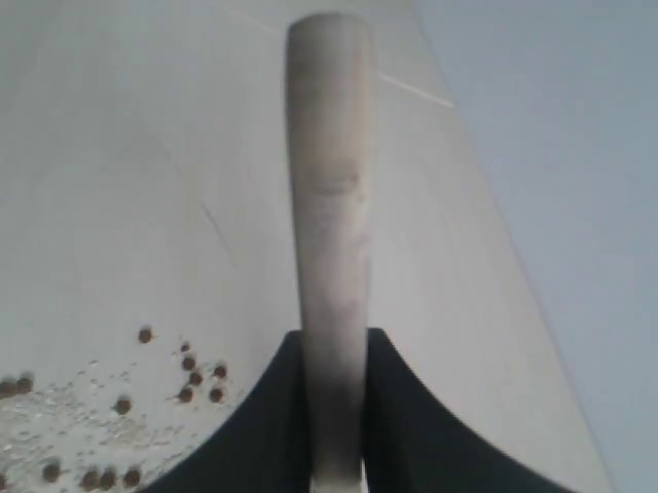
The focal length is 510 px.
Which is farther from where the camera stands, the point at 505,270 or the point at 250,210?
the point at 505,270

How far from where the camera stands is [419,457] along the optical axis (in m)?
0.07

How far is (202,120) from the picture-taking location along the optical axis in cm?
48.4

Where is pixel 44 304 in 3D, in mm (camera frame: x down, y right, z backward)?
(46, -167, -302)

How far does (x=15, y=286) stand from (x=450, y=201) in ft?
1.47

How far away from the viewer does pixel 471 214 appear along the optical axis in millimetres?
601

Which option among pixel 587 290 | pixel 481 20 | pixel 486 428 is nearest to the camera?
pixel 486 428

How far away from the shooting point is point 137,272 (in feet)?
1.13

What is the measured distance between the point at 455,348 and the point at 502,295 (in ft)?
0.37

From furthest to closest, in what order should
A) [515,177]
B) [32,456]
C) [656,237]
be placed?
[515,177] → [656,237] → [32,456]

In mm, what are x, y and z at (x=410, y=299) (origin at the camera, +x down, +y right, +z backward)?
(65, 75, -455)

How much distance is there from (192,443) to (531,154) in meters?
0.49

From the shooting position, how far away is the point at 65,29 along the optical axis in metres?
0.48

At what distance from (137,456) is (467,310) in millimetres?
318

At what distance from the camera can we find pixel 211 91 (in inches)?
20.58

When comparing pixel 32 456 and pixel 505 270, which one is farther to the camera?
pixel 505 270

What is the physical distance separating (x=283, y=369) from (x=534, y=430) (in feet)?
1.30

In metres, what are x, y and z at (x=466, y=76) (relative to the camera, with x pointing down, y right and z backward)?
(-0.223, 0.205, -0.754)

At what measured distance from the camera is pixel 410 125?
0.68 meters

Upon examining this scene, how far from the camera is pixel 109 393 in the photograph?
0.28 m

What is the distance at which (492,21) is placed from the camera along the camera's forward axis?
0.73 m

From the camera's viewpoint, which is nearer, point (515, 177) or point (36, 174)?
point (36, 174)

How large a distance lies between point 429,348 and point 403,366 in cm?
34.4
